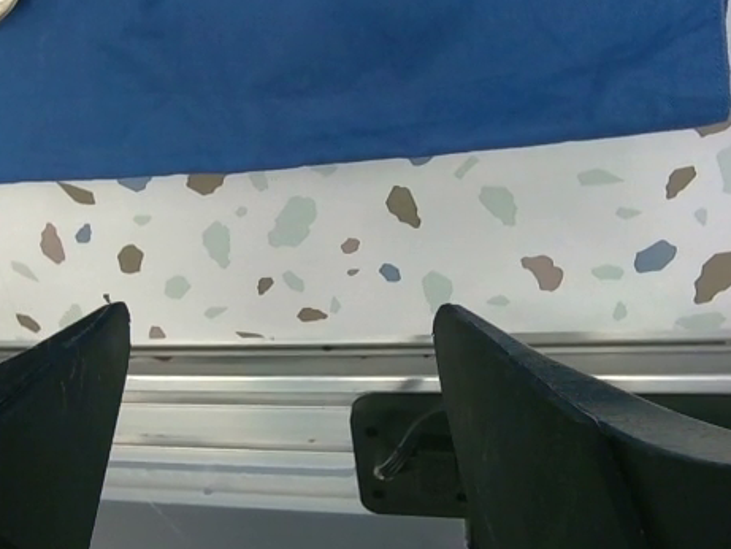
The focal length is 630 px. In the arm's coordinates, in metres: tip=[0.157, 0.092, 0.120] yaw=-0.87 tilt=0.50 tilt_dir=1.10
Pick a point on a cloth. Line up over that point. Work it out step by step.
Cloth: pixel (227, 11)
Going straight down, the gripper lands at: (343, 175)
Offset right in the picture ≈ -0.041 m
Offset up in the picture ≈ 0.062 m
Picture right, in the arm's axes = (cos(yaw), sin(yaw)) = (cos(-0.87), sin(-0.87)) = (0.645, -0.764)
Picture up, in the arm's axes = (-sin(yaw), cos(yaw)) = (0.764, 0.645)
Move = offset right * picture right + offset up * picture up = -0.041 * (0.645, -0.764) + 0.062 * (0.764, 0.645) = (0.021, 0.071) m
Target = tip + move = (0.157, 0.092) + (0.021, 0.071) = (0.178, 0.163) m
Distance to move = sqrt(0.021^2 + 0.071^2) = 0.074 m
Lined up before the move (within 0.02 m)? 0.074 >= 0.02, so no
